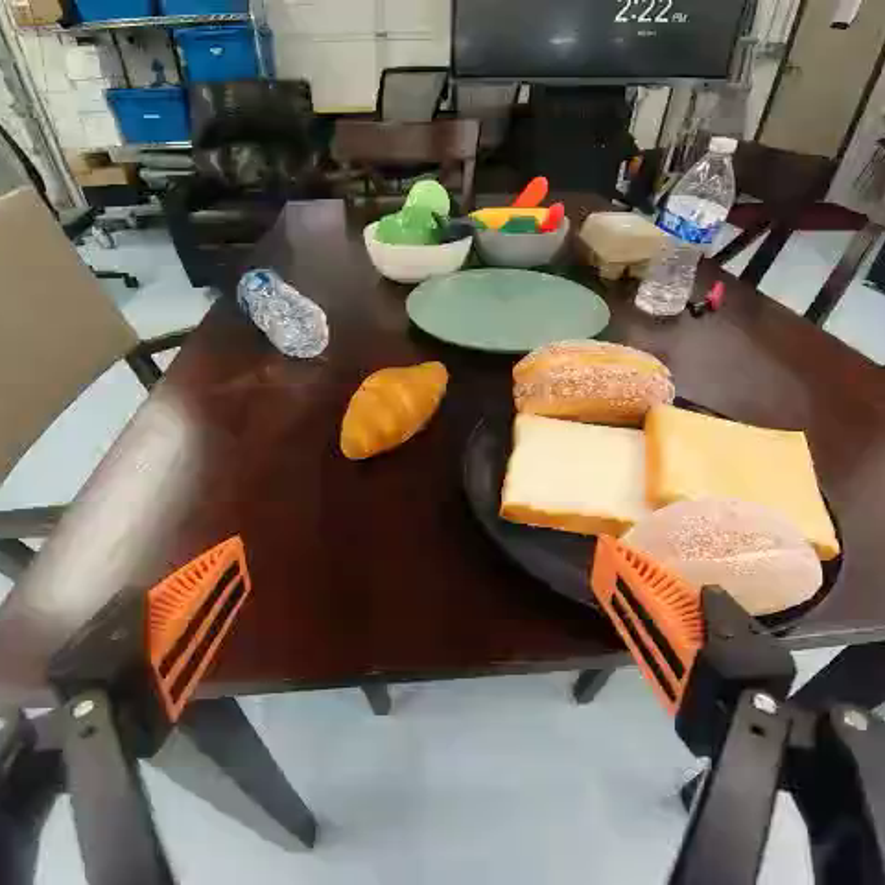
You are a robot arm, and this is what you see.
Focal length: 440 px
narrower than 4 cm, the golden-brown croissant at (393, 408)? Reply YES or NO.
NO
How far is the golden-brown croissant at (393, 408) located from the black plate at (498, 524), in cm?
12.7
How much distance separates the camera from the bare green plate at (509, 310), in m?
0.568
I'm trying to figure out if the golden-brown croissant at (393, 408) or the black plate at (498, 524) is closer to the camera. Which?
black plate
